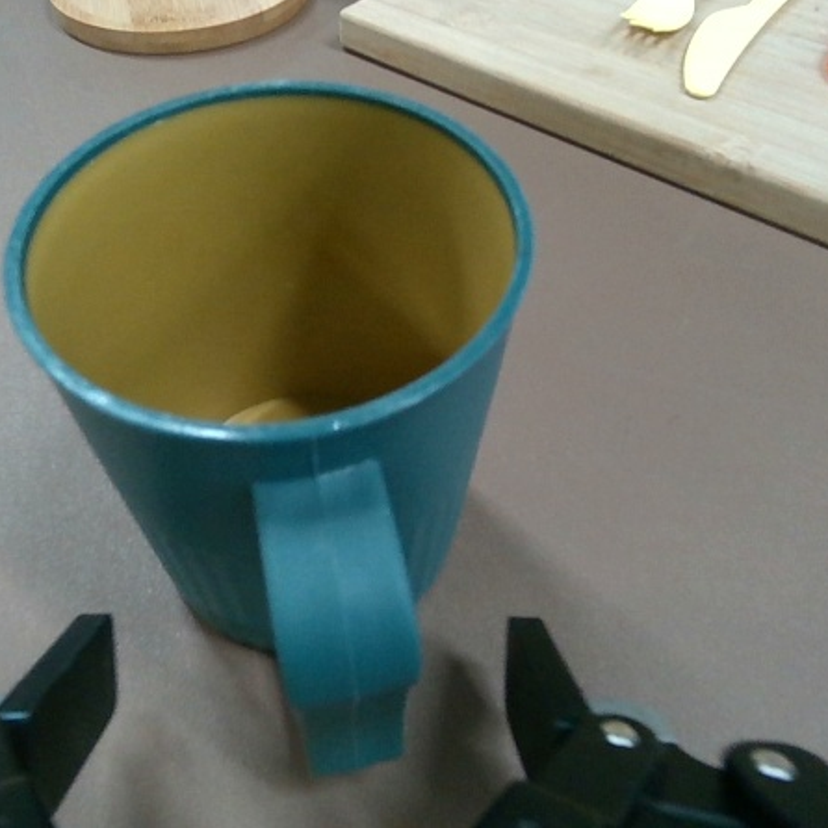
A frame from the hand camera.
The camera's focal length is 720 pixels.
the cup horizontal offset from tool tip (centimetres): 1.0 to the left
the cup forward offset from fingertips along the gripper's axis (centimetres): 1.3
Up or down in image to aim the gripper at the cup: up
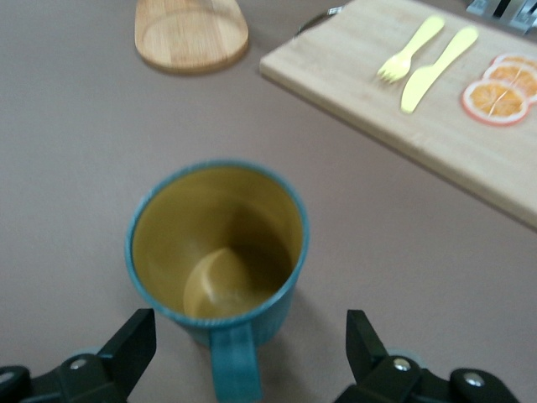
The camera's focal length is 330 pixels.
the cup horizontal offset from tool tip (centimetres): 2.8 to the left
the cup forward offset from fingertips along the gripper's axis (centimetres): 6.7
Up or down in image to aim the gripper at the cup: up
